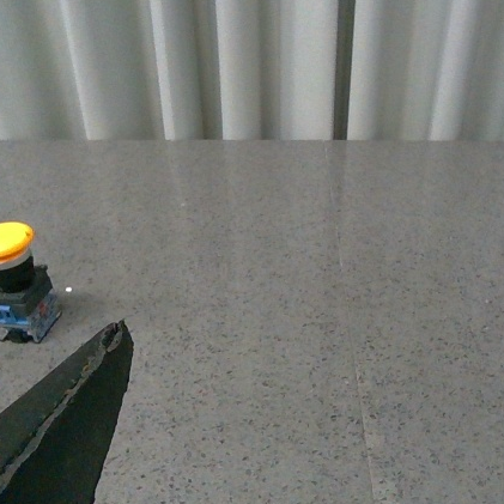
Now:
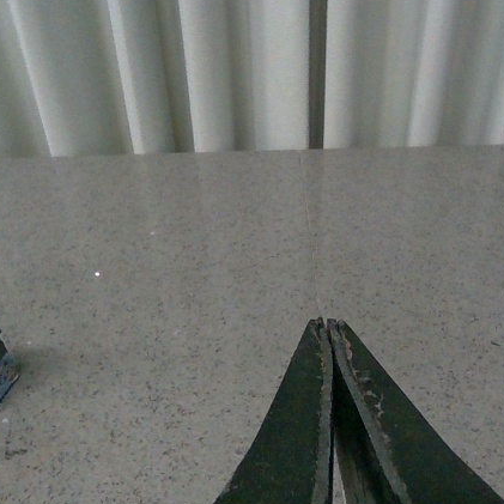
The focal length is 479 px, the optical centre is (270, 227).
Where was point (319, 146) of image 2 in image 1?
[342, 138]
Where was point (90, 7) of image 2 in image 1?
[131, 0]
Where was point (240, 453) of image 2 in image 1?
[266, 384]
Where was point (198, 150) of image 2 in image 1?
[226, 137]
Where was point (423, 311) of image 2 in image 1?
[442, 277]
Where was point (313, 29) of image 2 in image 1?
[340, 25]
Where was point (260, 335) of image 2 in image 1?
[285, 291]
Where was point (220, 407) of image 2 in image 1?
[248, 347]
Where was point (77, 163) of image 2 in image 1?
[111, 146]
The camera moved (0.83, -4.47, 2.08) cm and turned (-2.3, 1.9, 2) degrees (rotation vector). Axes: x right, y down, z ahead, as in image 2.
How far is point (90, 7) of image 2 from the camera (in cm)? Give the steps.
Same point in image 1: (131, 0)
Lens distortion: small
Corrected for the turn = (131, 0) rotated by (2.3, -1.9, -2) degrees = (102, -21)
Parallax in y = -21 − 7 = -28 px
Pixels from centre = -21 − 227 = -248 px
Depth = (focal length × move down − pixels from centre × move ahead) ÷ parallax = (479 × (-4.47) − (-248) × 2.08) ÷ (-28) = (-2141.13 − (-515.84)) ÷ (-28) = -1625.29 ÷ (-28) = 58.0 cm
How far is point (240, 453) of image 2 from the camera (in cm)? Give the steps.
Same point in image 1: (266, 384)
Lens distortion: small
Corrected for the turn = (266, 384) rotated by (2.3, -1.9, -2) degrees = (255, 363)
Parallax in y = 363 − 453 = -90 px
Pixels from centre = 363 − 227 = 136 px
Depth = (focal length × move down − pixels from centre × move ahead) ÷ parallax = (479 × (-4.47) − 136 × 2.08) ÷ (-90) = (-2141.13 − 282.88) ÷ (-90) = -2424.01 ÷ (-90) = 26.9 cm
